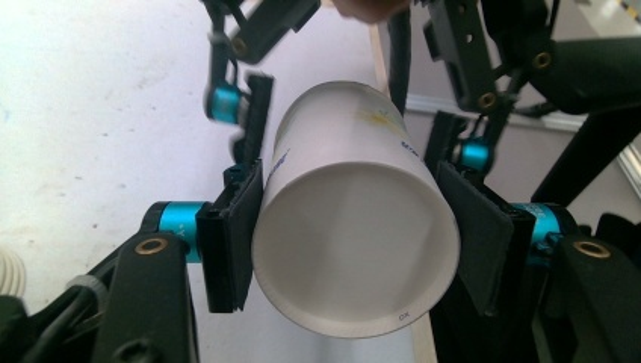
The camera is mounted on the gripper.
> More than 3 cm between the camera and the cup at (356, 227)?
Yes.
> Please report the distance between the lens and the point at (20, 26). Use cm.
33.2 cm.
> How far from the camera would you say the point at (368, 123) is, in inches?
3.6 in.
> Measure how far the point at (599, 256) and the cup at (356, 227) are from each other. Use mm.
48 mm.
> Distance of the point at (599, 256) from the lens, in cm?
6.3 cm.
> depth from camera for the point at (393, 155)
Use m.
0.079 m.
